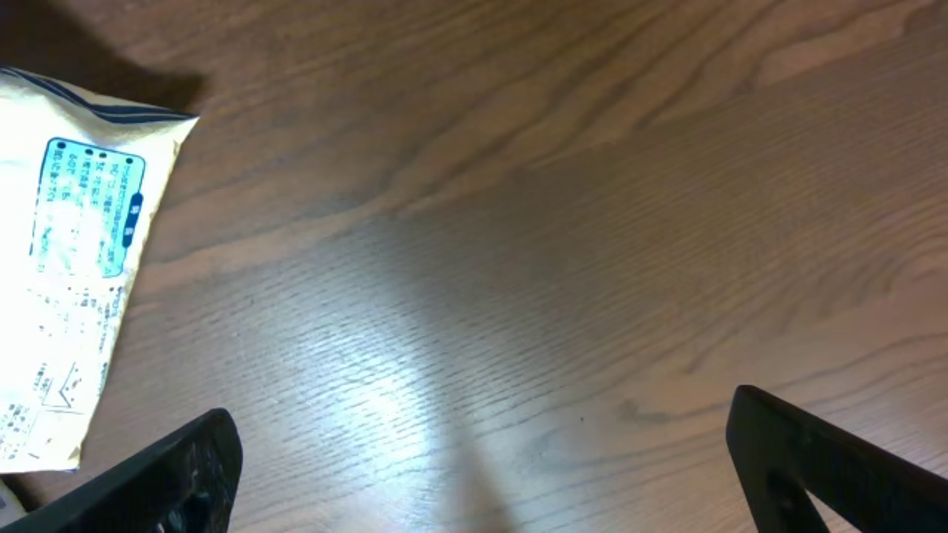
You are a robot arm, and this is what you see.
Q1. How much higher or lower than the tool line is the white pouch at x=91, y=145, as seen by the wrist camera? No need to be exact.
A1. up 34mm

Q2. How far across, left or right, is the white pouch at x=91, y=145 from the jaws? No need to be exact.
A2. left 157mm

Q3. depth of the white pouch at x=91, y=145
No need to be exact.
A3. 196mm

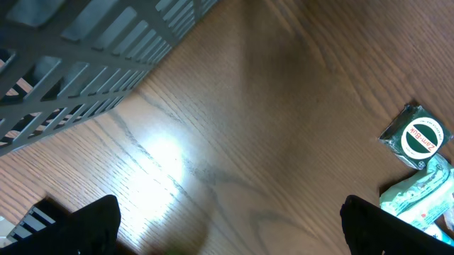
Q4. How far across, left or right, is the pale green packet at x=412, y=190 from the jaws? No need to be exact.
A4. right 246mm

Q5. depth of the pale green packet at x=412, y=190
No need to be exact.
A5. 305mm

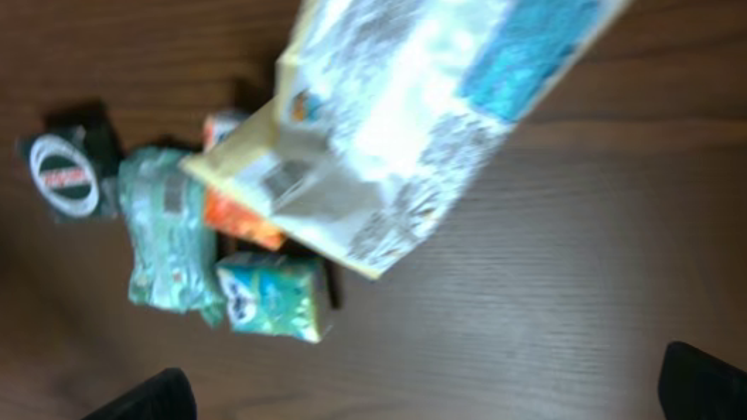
Q6. How far across, left or right, is the snack bag at x=272, y=284 from the jaws? No need to be exact.
A6. left 89mm

Q7. depth of the snack bag at x=272, y=284
No need to be exact.
A7. 288mm

